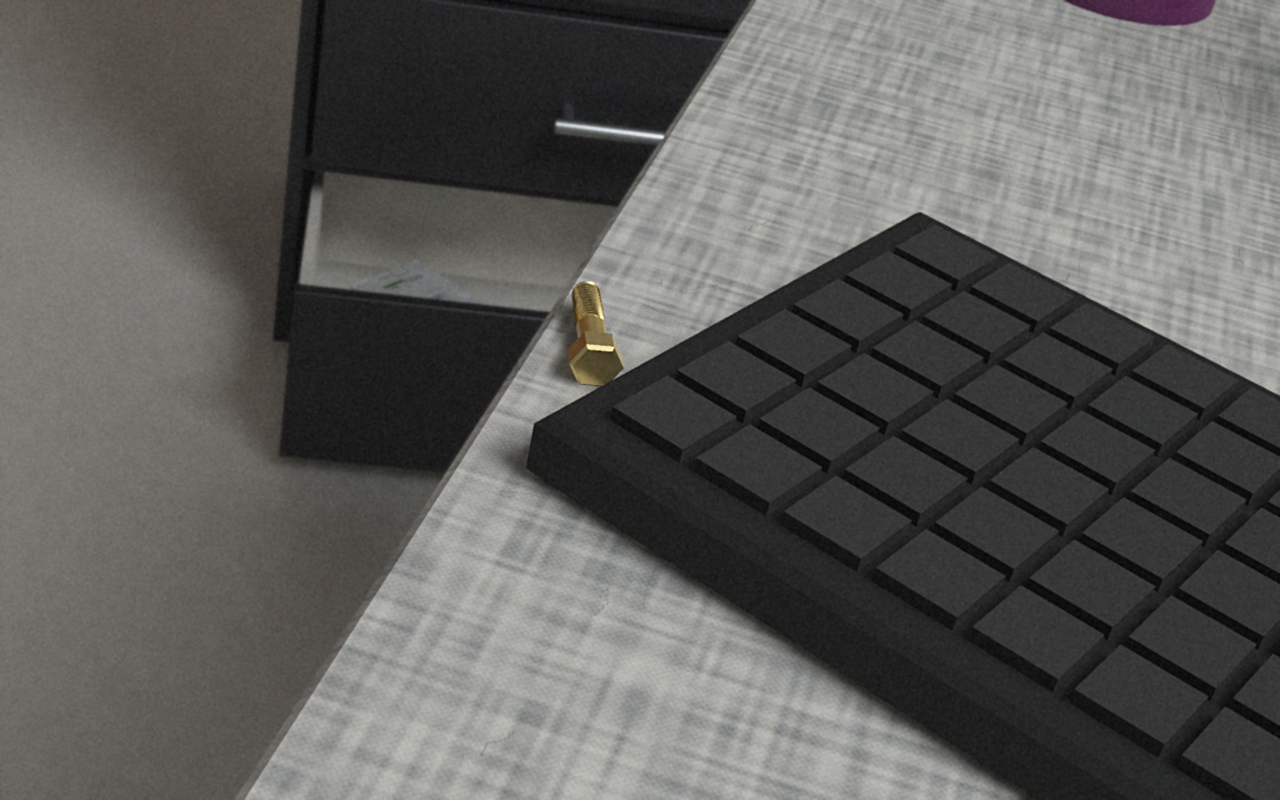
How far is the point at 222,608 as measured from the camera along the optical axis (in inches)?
53.02

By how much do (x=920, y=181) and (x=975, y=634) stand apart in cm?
18.9

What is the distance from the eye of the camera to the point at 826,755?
0.320 m

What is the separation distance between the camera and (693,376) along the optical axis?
372 millimetres

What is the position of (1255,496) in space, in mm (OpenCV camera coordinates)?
(114, 18, 375)

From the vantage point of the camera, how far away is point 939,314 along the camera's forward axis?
406 mm

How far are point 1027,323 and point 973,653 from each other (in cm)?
10.7

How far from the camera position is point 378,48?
146.2 centimetres

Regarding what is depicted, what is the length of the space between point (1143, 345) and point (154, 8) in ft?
5.908

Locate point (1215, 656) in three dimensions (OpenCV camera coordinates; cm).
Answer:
(9.4, 4.2, 33.0)

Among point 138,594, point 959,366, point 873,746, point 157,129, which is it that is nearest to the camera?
point 873,746

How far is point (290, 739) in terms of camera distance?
303 millimetres

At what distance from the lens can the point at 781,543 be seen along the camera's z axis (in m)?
0.340

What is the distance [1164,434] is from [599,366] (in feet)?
0.355

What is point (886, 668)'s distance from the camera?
1.075 feet

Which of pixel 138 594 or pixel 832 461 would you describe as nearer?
pixel 832 461

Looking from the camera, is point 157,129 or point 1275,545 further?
point 157,129

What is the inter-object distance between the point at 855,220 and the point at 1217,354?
0.087 m

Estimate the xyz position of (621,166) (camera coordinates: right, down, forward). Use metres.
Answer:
(-0.014, -0.177, 1.531)

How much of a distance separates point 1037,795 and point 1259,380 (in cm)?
15.8

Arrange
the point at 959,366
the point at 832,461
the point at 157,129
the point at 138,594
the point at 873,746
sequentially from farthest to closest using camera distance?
the point at 157,129
the point at 138,594
the point at 959,366
the point at 832,461
the point at 873,746

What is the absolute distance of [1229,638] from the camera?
33.5cm

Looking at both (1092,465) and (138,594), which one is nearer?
(1092,465)
